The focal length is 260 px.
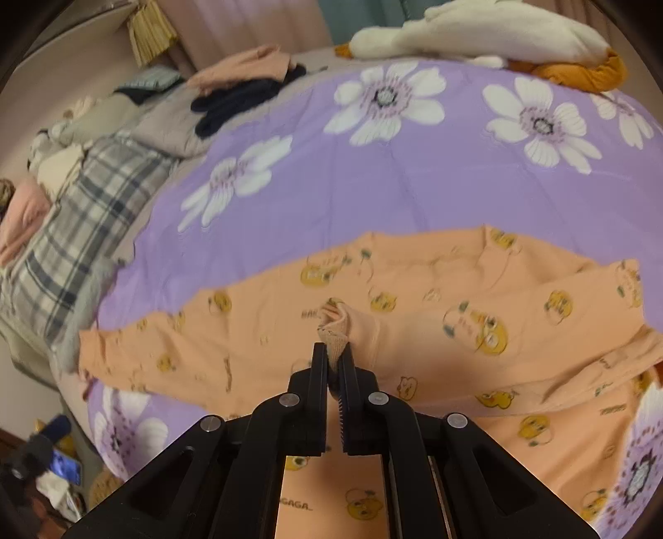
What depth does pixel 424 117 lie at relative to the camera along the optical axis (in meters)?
0.329

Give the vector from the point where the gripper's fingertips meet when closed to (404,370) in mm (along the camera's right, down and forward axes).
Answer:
(48, 21, 31)

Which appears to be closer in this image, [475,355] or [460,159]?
[475,355]

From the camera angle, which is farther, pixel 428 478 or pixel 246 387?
pixel 246 387

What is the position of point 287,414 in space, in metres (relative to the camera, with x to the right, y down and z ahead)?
(-0.013, 0.040, 0.071)

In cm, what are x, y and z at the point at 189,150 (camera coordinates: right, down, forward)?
(-42.1, -39.7, 59.8)

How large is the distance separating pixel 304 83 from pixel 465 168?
445 mm

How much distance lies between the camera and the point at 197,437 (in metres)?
0.058

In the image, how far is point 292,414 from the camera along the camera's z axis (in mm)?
73

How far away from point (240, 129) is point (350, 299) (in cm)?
56.1

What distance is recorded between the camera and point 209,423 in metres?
0.065

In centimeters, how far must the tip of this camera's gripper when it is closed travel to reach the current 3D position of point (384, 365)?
5.4

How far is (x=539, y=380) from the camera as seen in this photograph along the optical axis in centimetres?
11.9

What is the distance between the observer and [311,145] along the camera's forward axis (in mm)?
389

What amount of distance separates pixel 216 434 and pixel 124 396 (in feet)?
1.041

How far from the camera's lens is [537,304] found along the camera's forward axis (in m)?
0.141

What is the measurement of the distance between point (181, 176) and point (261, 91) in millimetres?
312

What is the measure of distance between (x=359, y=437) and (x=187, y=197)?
1.807ft

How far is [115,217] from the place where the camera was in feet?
1.622

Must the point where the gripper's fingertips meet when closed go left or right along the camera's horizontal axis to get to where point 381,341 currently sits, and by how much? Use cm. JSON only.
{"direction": "right", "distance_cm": 3.4}

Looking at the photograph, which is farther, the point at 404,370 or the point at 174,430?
the point at 174,430

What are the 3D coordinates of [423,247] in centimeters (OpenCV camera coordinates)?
(8.1, -3.3, 21.3)

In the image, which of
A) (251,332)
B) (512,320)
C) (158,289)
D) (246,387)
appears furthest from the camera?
(158,289)

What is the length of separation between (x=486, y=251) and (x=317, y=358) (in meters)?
0.167

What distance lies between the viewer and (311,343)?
7.73 inches

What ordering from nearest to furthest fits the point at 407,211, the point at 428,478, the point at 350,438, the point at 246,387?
the point at 428,478
the point at 350,438
the point at 246,387
the point at 407,211

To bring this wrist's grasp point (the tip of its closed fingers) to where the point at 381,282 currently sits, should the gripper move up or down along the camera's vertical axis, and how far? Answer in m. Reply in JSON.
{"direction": "up", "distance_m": 0.039}
